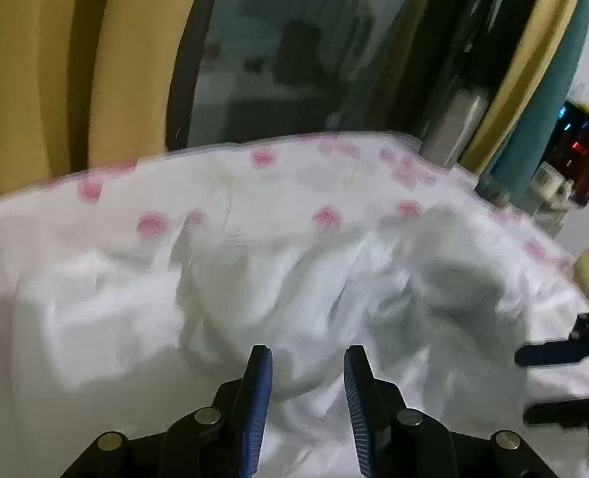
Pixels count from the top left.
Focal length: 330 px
<question>Depth estimate for the point at column 122, row 16, please. (in millimetres) Tell me briefly.</question>
<answer>About 187 mm.</answer>
<question>Is the point at column 389, row 439 or is the point at column 271, row 95 the farther one from the camera? Tell me briefly.</question>
<answer>The point at column 271, row 95 is the more distant one.</answer>
<question>What depth does the camera see the point at column 144, row 146 at? (in millimetres) Tell me briefly.</question>
<answer>Approximately 306 mm.</answer>
<question>ok so the point at column 136, row 396 and the point at column 406, row 135, which one is further away from the camera in this shot
Tell me briefly.</question>
<answer>Probably the point at column 406, row 135.</answer>
<question>In this picture, how far from the camera is the point at column 239, row 364? (in millimetres) Tell me briefly.</question>
<answer>Looks like 158 mm.</answer>
<question>Determine the distance from the point at column 239, row 364 to the point at column 271, row 95. (in millimetres) Tell me briefly.</question>
<answer>About 640 mm, straight-line.</answer>
